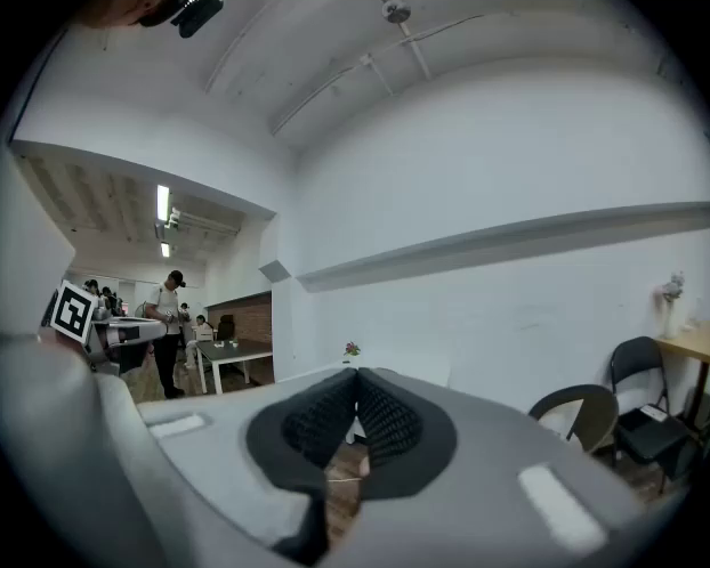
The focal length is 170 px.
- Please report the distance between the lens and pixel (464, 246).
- approximately 937 mm
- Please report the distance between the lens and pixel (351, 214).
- approximately 1273 mm
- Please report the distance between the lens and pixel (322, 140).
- approximately 1689 mm
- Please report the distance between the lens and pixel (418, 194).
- approximately 967 mm
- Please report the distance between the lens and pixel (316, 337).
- approximately 1589 mm
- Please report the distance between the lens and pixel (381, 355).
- approximately 1177 mm
